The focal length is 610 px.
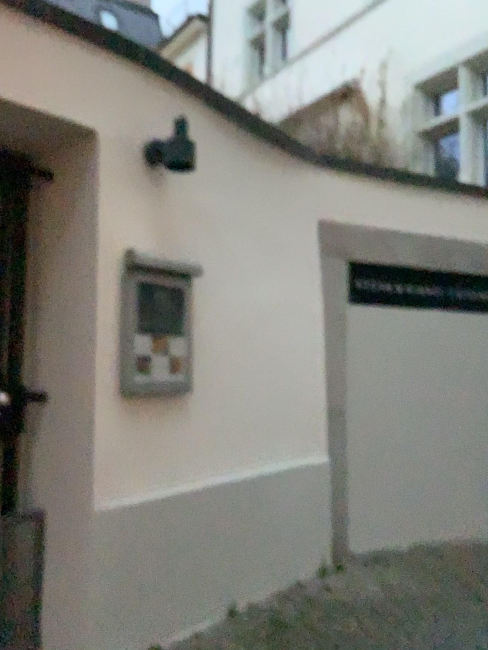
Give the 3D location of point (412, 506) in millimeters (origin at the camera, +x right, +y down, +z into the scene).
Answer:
(1120, 1210, 4072)

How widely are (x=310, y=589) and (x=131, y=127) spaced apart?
2489mm

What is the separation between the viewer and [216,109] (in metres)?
3.07

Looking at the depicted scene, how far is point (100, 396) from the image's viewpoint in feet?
7.84

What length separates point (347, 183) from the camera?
155 inches

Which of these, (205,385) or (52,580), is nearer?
(52,580)

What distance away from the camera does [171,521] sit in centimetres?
260

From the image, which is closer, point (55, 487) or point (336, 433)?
point (55, 487)

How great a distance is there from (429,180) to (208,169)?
208 cm

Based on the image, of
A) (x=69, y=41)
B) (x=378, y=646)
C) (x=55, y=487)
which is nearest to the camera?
(x=69, y=41)

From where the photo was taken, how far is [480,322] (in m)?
4.45

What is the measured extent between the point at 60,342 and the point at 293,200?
1.72 meters

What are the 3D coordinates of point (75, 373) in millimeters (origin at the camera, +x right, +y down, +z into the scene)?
(-677, 195, 2470)

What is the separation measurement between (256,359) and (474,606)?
1.71 meters

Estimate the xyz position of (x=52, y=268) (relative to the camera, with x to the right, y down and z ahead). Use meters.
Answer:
(-0.83, -0.24, 2.65)

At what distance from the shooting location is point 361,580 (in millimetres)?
3445

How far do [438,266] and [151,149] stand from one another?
250cm

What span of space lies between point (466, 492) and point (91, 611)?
2.89 m

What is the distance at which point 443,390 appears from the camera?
4258mm

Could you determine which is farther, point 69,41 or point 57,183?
point 57,183

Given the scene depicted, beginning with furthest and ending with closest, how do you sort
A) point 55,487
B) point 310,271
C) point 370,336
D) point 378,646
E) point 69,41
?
point 370,336 > point 310,271 > point 378,646 > point 55,487 > point 69,41

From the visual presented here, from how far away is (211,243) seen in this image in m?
2.98

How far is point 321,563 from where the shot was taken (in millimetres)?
3525
